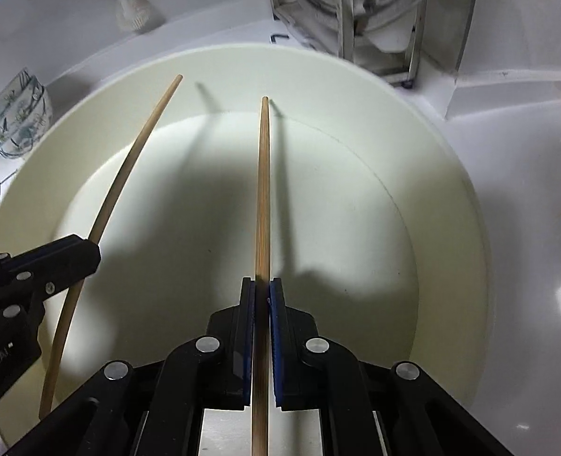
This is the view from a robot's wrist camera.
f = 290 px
please estimate depth for pixel (218, 200)
Measure in inches. No need to be exact. Digits only. 7
please estimate depth for pixel (356, 168)
Measure in inches. No need to be exact. Digits only. 7
please estimate depth for pixel (247, 113)
Measure in inches. No need to be exact. Digits only. 8
